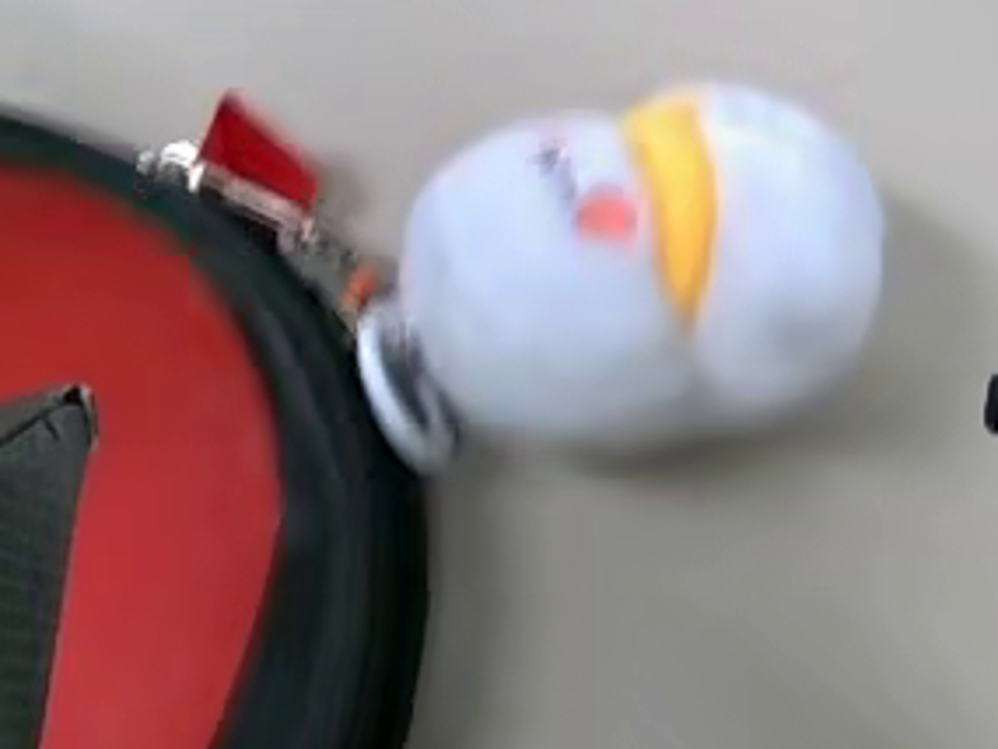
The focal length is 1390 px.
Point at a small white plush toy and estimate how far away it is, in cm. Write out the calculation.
Location: (635, 278)
Endpoints: (363, 328), (885, 223)
Apparent size = sqrt((885 - 363)^2 + (328 - 223)^2) = 532 px
True size: about 7.5 cm
Distance from the camera = focal length * true size / apparent size = 1390 * 7.5 / 532 = 19.6 cm
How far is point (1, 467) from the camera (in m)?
0.086
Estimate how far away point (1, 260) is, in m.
0.220
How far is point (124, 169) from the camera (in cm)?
22.3
